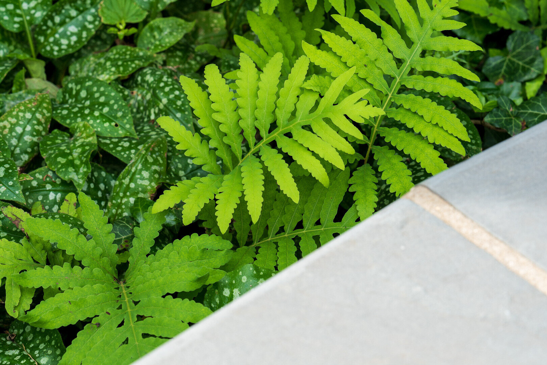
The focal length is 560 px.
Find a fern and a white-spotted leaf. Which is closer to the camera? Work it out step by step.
Fern: pixel (269, 139), depth: about 54.9 cm
White-spotted leaf: pixel (95, 107), depth: about 68.0 cm
Compare the depths: 54.9 < 68.0
Answer: fern
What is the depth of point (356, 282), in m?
0.363
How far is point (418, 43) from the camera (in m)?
0.566
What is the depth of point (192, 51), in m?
0.799
